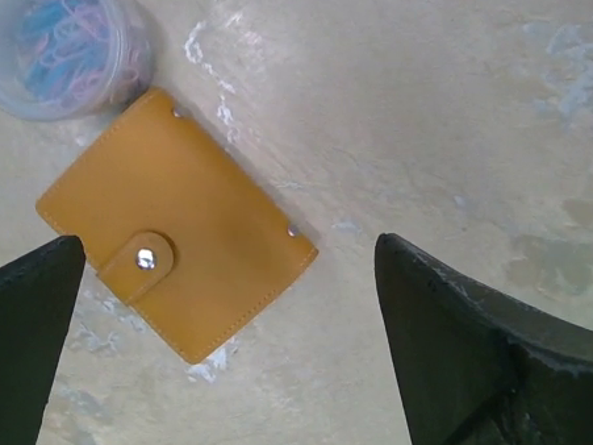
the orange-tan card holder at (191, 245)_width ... 10.3 centimetres
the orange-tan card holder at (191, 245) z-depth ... 22.4 centimetres
